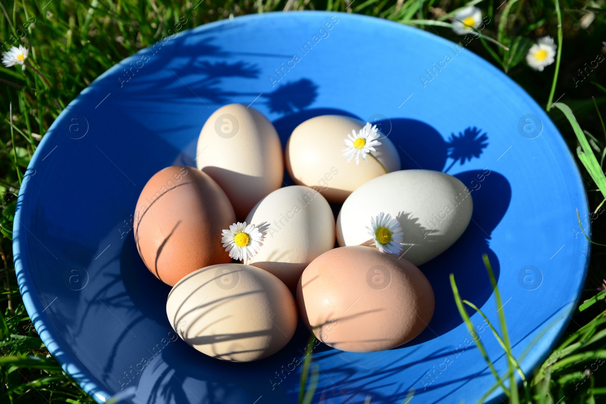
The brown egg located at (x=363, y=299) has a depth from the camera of 22 centimeters.
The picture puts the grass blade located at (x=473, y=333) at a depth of 19 centimeters.
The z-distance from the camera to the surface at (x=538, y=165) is 26 centimeters.
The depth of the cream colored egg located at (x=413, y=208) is 25 centimeters.
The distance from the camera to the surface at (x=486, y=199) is 27 centimeters.
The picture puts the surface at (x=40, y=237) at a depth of 24 centimeters.
